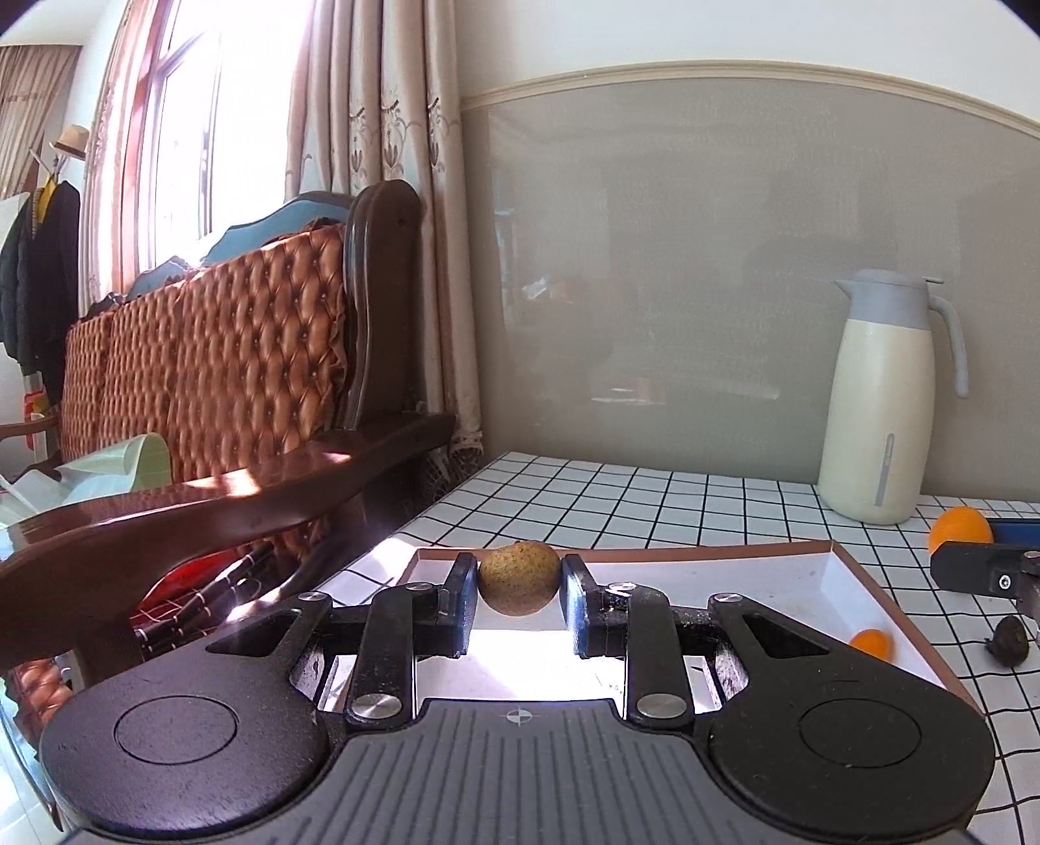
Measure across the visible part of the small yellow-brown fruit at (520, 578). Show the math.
Actual size ≈ 2.2 cm
Endpoints: (509, 545), (532, 613)
Apparent size = √((532 − 509)² + (613 − 545)²) = 72 px
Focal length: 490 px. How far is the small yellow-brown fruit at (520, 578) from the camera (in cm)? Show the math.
Distance from the camera = focal length × actual size ÷ apparent size = 490 × 2.2 ÷ 72 = 15.0 cm
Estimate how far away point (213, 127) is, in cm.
98.8
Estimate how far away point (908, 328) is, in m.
0.36
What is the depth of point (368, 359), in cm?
58.1
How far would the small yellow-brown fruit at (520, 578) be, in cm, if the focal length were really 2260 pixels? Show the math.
Distance from the camera = focal length × actual size ÷ apparent size = 2260 × 2.2 ÷ 72 = 69.1 cm
